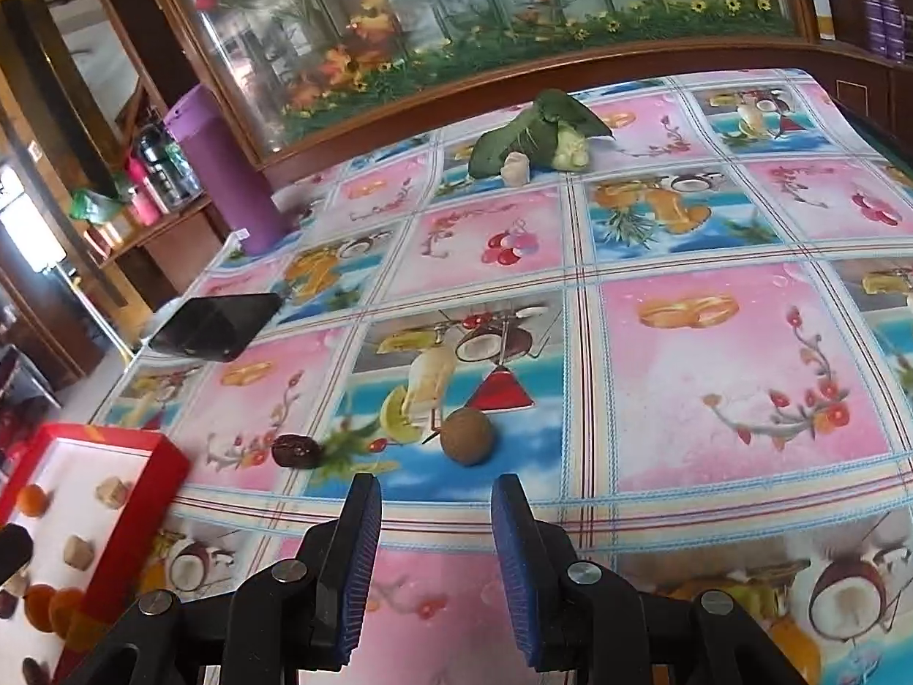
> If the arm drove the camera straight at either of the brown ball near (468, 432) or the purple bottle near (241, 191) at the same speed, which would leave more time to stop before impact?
the purple bottle
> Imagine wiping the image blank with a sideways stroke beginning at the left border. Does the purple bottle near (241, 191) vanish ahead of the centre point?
yes
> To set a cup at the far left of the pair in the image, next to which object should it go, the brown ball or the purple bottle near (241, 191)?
the purple bottle
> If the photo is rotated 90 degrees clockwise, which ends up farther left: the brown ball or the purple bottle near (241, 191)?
the brown ball
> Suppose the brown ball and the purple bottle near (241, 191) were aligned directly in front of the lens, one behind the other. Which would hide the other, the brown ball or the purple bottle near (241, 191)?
the brown ball
